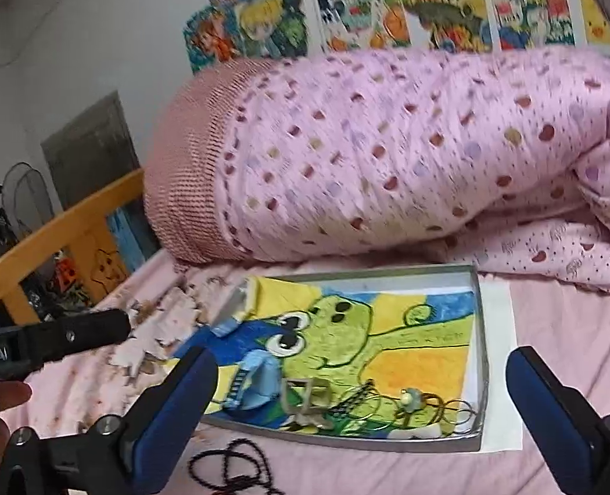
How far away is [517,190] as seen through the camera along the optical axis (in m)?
0.361

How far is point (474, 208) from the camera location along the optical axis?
391 millimetres

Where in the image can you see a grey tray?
(478,338)

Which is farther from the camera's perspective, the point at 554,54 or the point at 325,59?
the point at 325,59

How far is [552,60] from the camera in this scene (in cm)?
34.5

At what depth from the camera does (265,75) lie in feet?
2.171

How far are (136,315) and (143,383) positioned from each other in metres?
0.187

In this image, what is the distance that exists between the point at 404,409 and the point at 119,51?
1.736m

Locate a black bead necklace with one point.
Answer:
(246, 490)

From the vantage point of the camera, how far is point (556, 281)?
37.2cm

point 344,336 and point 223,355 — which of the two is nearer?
point 344,336

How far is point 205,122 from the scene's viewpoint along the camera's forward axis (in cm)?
63.9

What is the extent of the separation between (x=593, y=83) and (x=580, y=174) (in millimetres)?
112

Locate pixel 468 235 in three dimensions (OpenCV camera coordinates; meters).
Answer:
(0.231, -0.018, 0.470)

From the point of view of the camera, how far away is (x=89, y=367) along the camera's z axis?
497 mm

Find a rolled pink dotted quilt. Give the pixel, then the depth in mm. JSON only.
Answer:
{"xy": [424, 151], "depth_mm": 389}

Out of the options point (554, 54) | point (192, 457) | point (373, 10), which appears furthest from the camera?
point (373, 10)

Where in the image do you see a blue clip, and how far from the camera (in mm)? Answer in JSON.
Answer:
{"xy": [257, 380], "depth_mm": 369}

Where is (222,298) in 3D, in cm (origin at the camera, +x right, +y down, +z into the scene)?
(-14.3, 8.7, 60.3)

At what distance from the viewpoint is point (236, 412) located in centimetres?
36.5

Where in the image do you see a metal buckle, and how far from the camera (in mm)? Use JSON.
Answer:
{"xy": [308, 397], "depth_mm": 325}

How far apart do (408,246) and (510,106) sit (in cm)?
27.0
